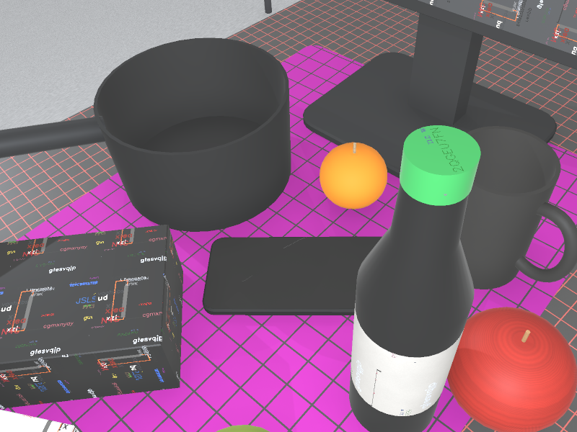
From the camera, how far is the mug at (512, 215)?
The distance from the camera to the mug at (512, 215) is 38.7 cm.

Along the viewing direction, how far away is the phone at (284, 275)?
The camera sees the phone at (284, 275) at a depth of 46.2 cm.

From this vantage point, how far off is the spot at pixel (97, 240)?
In camera coordinates, the spot at pixel (97, 240) has a depth of 42.5 cm.

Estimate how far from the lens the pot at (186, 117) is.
The pot at (186, 117) lies at roughly 60.8 cm from the camera.

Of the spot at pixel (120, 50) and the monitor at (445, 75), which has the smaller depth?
Of the spot at pixel (120, 50) and the monitor at (445, 75), nearest the camera position is the monitor at (445, 75).

